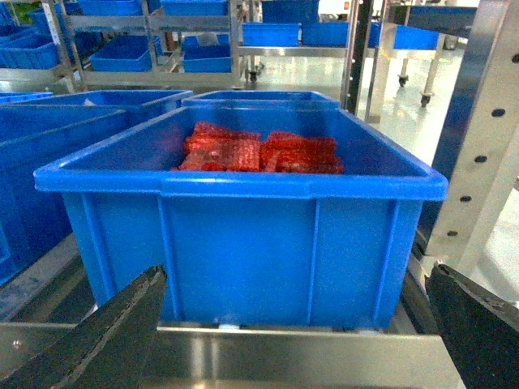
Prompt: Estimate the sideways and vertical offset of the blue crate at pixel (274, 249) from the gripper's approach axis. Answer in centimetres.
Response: 0.3 to the left and 11.3 down

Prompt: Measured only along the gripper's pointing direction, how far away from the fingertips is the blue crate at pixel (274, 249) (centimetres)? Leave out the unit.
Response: 15.3

